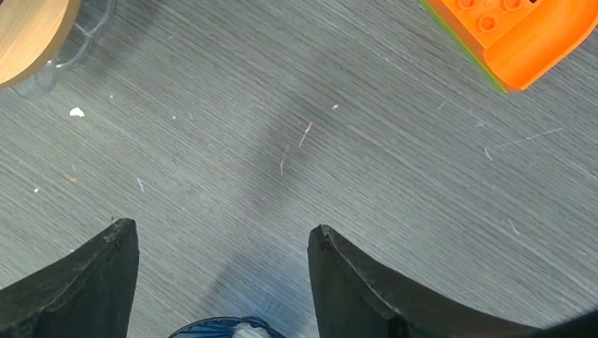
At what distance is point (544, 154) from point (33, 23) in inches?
11.49

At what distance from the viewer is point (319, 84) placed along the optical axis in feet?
0.985

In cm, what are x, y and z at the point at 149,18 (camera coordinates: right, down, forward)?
(-9.7, -9.8, 29.6)

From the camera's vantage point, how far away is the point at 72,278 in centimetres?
9.1

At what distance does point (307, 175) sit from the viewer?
1.007 feet

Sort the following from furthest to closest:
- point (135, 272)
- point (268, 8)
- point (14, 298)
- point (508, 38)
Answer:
point (268, 8) → point (508, 38) → point (135, 272) → point (14, 298)

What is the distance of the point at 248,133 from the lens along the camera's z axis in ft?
0.998

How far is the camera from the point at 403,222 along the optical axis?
310mm

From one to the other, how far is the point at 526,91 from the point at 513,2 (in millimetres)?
58

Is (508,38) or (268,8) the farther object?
(268,8)

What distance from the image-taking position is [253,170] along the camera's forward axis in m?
0.307

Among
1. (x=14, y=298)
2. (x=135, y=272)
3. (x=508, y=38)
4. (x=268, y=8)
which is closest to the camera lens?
(x=14, y=298)

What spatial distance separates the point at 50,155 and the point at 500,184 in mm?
293

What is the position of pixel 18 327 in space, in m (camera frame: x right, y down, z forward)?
(-0.041, 0.023, 0.064)

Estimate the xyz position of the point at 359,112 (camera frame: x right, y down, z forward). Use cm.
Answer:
(3.6, -3.5, 30.2)

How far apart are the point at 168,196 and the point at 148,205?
0.016 m

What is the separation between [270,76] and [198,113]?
5.2 cm

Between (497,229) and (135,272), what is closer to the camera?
(135,272)

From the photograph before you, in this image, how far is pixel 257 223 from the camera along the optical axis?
31.1cm

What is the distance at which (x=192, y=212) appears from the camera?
0.310 metres

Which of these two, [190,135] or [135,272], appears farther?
[190,135]

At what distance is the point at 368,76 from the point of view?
0.984ft

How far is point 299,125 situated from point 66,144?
0.159 m
